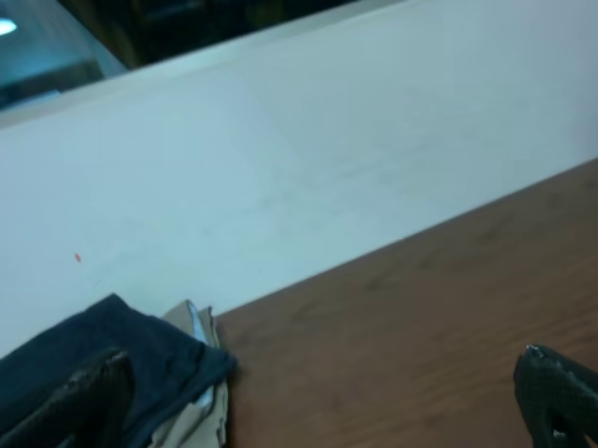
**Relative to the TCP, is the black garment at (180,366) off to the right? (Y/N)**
N

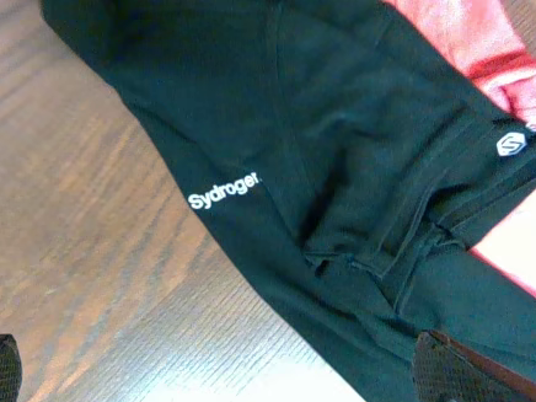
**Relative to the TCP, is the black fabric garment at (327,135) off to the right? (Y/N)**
Y

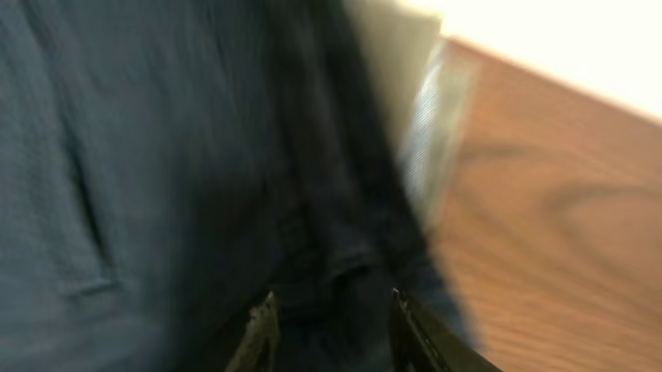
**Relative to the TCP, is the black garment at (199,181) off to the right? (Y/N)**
N

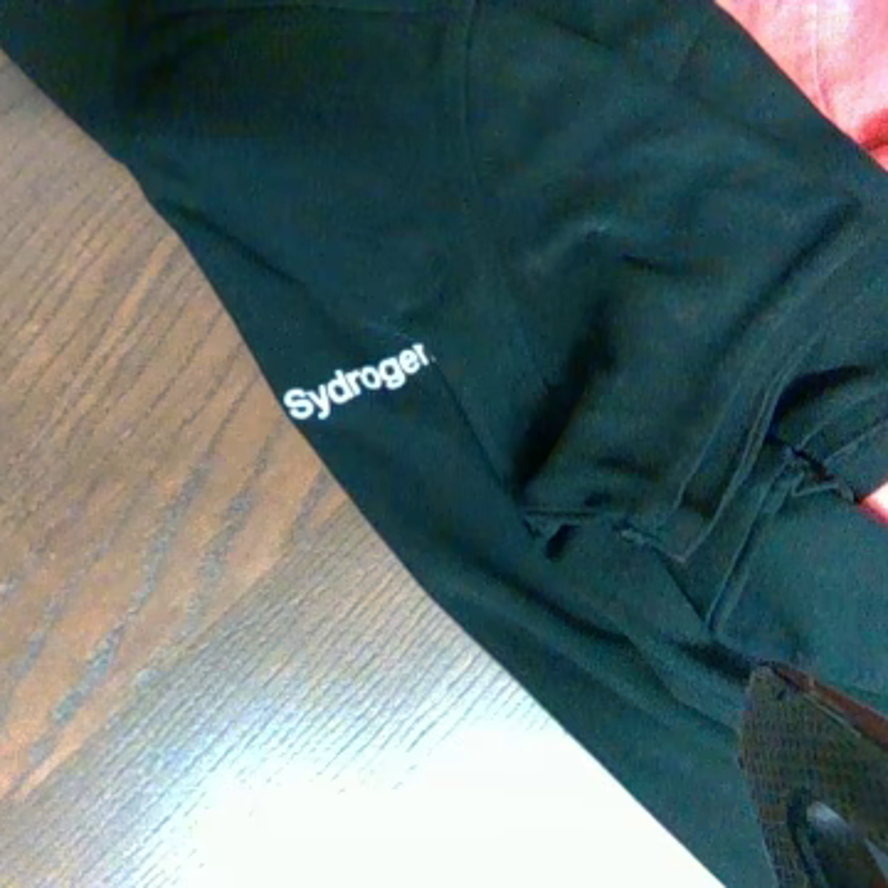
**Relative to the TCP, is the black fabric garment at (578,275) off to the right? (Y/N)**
Y

